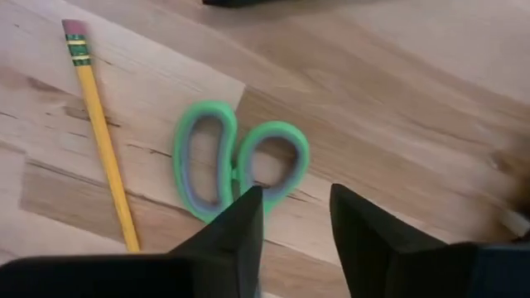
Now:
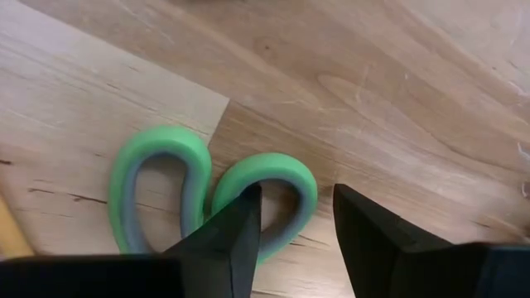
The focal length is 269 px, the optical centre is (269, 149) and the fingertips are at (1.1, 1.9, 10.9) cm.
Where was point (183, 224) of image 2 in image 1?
[217, 171]
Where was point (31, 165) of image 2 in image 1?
[129, 128]
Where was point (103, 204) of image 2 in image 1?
[169, 157]
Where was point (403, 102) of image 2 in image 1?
[367, 85]
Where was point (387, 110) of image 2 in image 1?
[356, 92]
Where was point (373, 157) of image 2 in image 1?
[349, 127]
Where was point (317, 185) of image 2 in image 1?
[309, 148]
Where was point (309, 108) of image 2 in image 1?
[298, 90]
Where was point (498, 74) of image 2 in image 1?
[443, 67]
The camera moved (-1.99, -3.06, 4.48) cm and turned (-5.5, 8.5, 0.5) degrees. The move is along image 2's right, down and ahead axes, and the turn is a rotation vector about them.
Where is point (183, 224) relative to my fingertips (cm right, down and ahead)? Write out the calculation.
In image 1: (217, 171)
Lens distortion: small
Without the rotation = (217, 171) rotated by (5.5, -8.5, -0.5) degrees = (174, 146)
Shift in y = 146 - 224 = -78 px
Pixels from centre = 146 - 149 = -3 px
Depth = (focal length * move down - pixels from centre * move ahead) / shift = (269 * (-3.06) - (-3) * 4.48) / (-78) = (-823.14 - (-13.44)) / (-78) = -809.7 / (-78) = 10.4 cm
Right of the camera = (x - centre x) * depth / focal length = (183 - 269) * 10.4 / 269 = -3.3 cm
Down from the camera = (y - centre y) * depth / focal length = (224 - 149) * 10.4 / 269 = 2.9 cm
From the fingertips = (right, down, depth) - fingertips = (-3.3, 2.9, 10.4) - (1.1, 1.9, 10.9) = (-4.4, 1.0, -0.5) cm
If I closed now, would that point be between the fingertips? maybe
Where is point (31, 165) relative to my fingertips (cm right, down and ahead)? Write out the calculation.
In image 1: (129, 128)
Lens distortion: small
Without the rotation = (129, 128) rotated by (5.5, -8.5, -0.5) degrees = (71, 100)
Shift in y = 100 - 165 = -65 px
Pixels from centre = 100 - 149 = -49 px
Depth = (focal length * move down - pixels from centre * move ahead) / shift = (269 * (-3.06) - (-49) * 4.48) / (-65) = (-823.14 - (-219.52)) / (-65) = -603.62 / (-65) = 9.3 cm
Right of the camera = (x - centre x) * depth / focal length = (31 - 269) * 9.3 / 269 = -8.2 cm
Down from the camera = (y - centre y) * depth / focal length = (165 - 149) * 9.3 / 269 = 0.6 cm
From the fingertips = (right, down, depth) - fingertips = (-8.2, 0.6, 9.3) - (1.1, 1.9, 10.9) = (-9.3, -1.3, -1.6) cm
If I closed now, would that point be between the fingertips? no
